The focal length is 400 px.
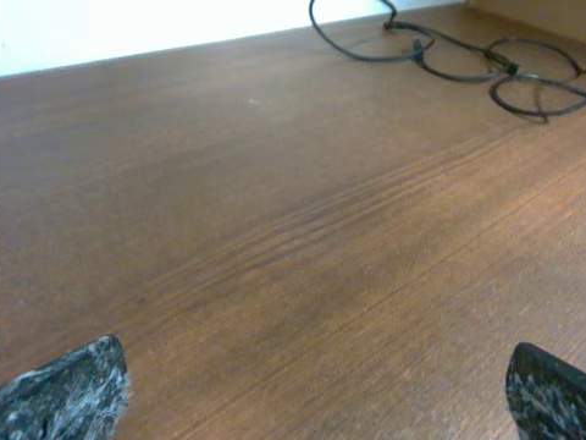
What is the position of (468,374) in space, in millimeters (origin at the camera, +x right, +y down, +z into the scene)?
(106, 94, 231)

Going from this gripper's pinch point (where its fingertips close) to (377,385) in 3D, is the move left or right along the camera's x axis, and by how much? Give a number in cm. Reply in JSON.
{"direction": "right", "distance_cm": 4.3}

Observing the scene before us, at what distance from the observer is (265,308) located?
0.863 feet

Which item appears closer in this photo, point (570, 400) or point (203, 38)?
point (570, 400)

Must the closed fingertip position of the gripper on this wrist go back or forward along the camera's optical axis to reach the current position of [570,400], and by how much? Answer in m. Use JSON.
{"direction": "back", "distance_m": 0.025}

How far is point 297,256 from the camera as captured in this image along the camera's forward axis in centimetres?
29.7

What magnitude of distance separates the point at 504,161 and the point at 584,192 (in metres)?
0.081

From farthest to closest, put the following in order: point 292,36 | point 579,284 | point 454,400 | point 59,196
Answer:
point 292,36, point 59,196, point 579,284, point 454,400

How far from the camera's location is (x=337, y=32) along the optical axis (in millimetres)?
679

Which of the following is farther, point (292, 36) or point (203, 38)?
point (292, 36)

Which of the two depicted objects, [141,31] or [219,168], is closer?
[219,168]

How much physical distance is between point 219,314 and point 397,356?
0.115 metres

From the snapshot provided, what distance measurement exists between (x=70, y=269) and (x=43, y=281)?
17 mm

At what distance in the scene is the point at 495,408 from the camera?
8.53 inches

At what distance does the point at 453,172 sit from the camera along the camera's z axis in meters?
0.385

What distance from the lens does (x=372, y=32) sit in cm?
69.2

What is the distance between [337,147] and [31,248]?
276 mm

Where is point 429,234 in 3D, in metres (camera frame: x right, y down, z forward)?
(0.113, 0.012, 0.320)

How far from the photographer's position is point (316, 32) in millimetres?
672

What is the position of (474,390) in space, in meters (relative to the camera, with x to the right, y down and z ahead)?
(0.107, 0.100, 0.224)

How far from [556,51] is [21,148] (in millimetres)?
828

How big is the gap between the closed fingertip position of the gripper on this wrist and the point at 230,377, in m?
0.150

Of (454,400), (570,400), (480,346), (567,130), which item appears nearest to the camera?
(570,400)

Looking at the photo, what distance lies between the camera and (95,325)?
0.821 feet

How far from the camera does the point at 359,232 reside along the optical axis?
1.042 feet

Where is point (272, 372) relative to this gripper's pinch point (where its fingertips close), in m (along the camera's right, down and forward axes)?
(-0.018, 0.054, 0.136)

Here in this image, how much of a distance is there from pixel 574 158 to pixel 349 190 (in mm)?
274
